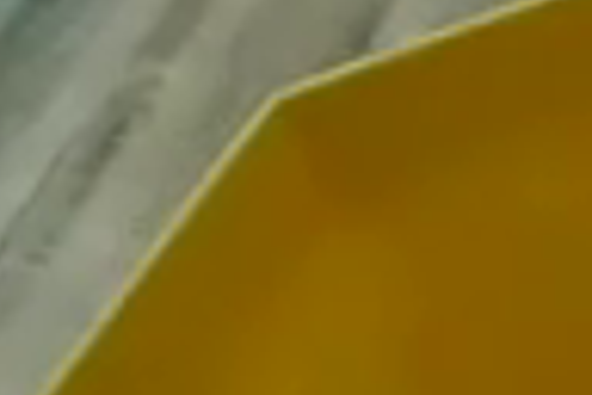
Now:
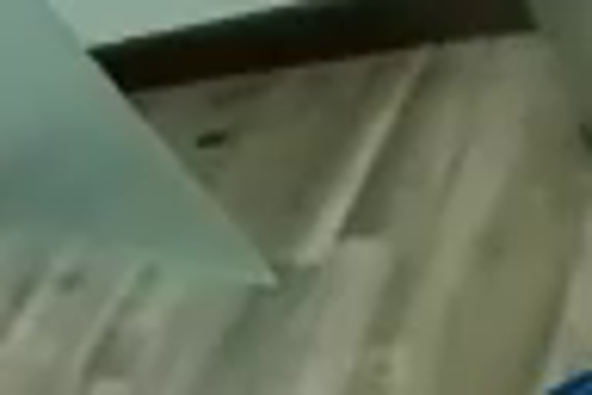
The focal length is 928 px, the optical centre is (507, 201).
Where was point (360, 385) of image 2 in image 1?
[123, 102]
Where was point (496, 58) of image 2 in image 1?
out of view
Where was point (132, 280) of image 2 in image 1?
out of view
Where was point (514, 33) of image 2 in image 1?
out of view
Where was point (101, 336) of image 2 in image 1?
out of view
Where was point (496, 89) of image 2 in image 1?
out of view
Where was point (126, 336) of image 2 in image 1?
out of view
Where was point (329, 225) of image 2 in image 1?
out of view
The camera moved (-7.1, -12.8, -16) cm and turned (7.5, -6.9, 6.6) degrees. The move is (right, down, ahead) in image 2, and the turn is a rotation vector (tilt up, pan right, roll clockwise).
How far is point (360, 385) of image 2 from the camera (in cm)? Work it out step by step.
Same point in image 1: (123, 102)
Lens distortion: too large to triangulate
Depth ≈ 85.8 cm
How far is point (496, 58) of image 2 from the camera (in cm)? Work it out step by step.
Same point in image 1: out of view, so can't triangulate
Depth ≈ 112.6 cm
